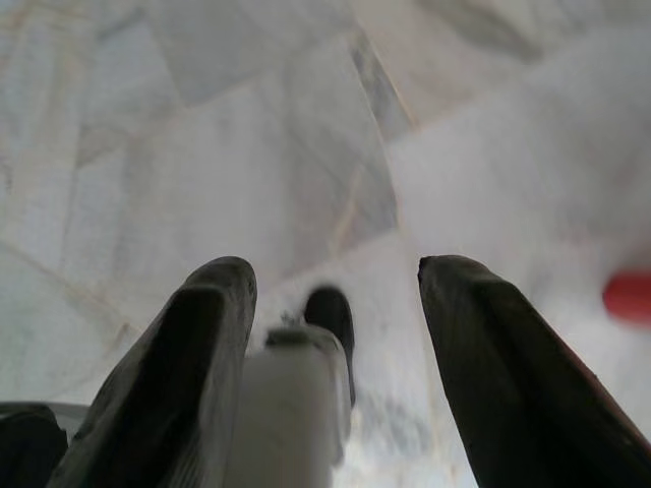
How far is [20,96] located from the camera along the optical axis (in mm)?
772

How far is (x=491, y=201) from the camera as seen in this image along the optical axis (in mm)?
616

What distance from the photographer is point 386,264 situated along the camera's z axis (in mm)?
626

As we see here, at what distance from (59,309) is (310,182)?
1.558 ft

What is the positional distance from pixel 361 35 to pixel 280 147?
0.733ft

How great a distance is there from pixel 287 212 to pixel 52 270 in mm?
417

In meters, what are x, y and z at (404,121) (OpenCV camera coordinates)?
(0.124, -0.182, 0.640)

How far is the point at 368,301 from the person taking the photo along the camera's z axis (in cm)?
62.5

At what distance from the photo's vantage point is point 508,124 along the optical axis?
0.624 meters

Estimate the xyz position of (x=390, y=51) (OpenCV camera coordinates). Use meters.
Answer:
(0.104, -0.297, 0.651)

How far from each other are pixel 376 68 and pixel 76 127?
53.2 centimetres

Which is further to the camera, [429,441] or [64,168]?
[64,168]

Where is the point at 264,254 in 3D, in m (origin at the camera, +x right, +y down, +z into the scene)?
(-0.093, 0.025, 0.648)

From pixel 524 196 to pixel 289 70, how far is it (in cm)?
41.6

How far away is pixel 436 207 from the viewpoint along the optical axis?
0.624m

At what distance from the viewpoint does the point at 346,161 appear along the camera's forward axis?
644mm

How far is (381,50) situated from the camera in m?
0.652

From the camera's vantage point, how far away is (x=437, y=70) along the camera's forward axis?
64.1cm

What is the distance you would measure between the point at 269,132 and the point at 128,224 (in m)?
0.278
